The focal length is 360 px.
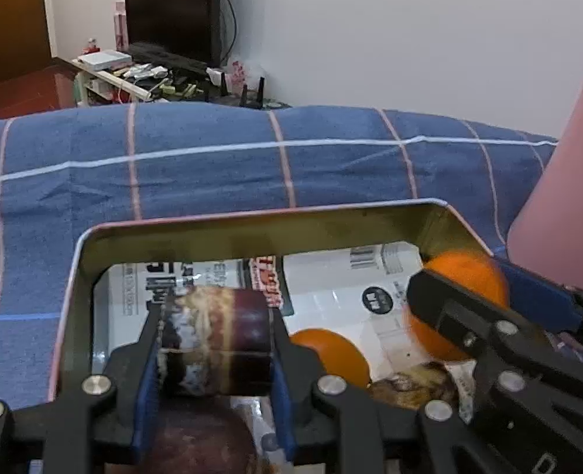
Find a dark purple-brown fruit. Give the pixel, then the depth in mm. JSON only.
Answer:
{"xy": [218, 331], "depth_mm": 92}

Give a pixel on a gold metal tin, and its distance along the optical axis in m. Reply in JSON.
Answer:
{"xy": [253, 232], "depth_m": 0.175}

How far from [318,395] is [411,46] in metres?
1.08

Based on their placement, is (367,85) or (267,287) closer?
(267,287)

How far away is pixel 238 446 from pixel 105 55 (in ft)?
7.07

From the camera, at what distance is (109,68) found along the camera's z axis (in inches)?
61.14

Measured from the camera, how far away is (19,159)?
6.58 inches

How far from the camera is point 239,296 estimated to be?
0.10 metres

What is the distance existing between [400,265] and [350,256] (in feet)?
0.11

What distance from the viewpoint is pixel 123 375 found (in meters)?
0.07

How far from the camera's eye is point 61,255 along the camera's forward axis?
16.8 centimetres

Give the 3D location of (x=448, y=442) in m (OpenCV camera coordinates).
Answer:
(0.035, 0.042, 0.062)

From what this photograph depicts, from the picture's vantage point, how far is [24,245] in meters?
0.16

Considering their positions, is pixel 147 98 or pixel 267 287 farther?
pixel 147 98

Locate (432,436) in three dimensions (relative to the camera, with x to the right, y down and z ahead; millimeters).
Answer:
(32, 41, 64)

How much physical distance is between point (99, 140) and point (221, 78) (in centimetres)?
115.9

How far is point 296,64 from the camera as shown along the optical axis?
1.21m

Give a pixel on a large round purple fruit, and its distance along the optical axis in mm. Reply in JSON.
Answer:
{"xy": [201, 466], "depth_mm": 79}

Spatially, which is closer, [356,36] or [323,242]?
[323,242]

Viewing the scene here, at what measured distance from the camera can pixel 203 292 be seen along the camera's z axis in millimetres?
99
